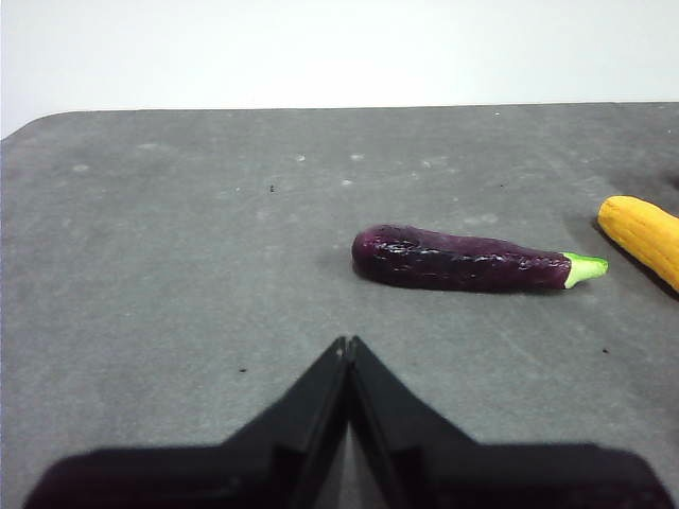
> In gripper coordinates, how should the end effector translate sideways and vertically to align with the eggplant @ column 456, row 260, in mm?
76 millimeters right; 49 millimeters down
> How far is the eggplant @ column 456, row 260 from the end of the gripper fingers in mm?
about 217 millimeters
